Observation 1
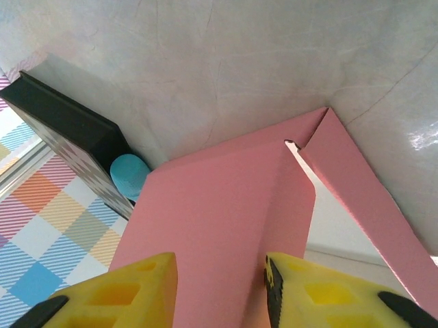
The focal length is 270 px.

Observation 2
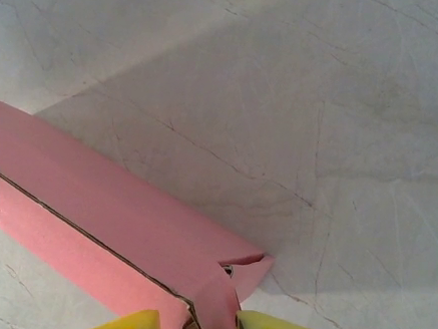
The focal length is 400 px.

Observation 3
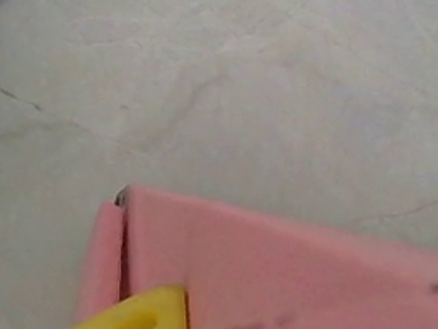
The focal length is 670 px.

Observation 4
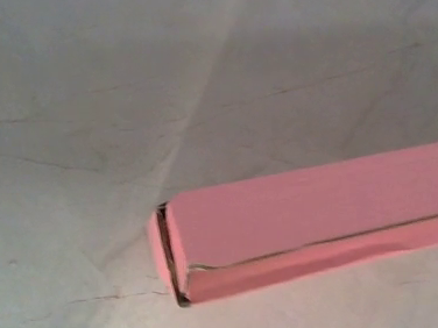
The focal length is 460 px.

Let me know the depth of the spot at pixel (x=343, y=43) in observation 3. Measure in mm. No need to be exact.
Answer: The camera is 236 millimetres from the spot at pixel (x=343, y=43) in observation 3.
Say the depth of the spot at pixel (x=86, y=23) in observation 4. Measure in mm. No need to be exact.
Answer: The camera is 252 millimetres from the spot at pixel (x=86, y=23) in observation 4.
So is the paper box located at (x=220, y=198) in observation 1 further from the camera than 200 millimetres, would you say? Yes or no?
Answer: No
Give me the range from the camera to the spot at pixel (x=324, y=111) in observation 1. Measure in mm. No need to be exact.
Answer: The camera is 113 millimetres from the spot at pixel (x=324, y=111) in observation 1.
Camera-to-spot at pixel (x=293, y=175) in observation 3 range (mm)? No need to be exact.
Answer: 203 millimetres from the camera.
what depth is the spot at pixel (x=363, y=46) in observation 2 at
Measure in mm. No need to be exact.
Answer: It's roughly 225 millimetres from the lens.
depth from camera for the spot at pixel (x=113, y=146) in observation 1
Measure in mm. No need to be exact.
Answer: Close to 305 millimetres.
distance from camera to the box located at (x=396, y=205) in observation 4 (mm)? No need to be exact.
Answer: Estimated at 132 millimetres.
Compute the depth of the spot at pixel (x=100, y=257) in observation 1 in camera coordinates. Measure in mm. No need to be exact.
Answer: I'd estimate 761 millimetres.
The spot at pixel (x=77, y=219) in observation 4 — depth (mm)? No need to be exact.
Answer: 240 millimetres or so.
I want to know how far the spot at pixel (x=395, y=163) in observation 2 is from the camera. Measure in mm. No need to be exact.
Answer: 216 millimetres.
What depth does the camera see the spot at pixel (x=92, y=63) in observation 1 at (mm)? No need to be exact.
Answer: I'd estimate 214 millimetres.
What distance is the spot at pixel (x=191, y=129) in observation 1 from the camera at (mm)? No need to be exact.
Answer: It's about 202 millimetres away.
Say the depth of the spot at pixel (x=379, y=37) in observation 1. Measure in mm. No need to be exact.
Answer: Roughly 85 millimetres from the viewpoint.
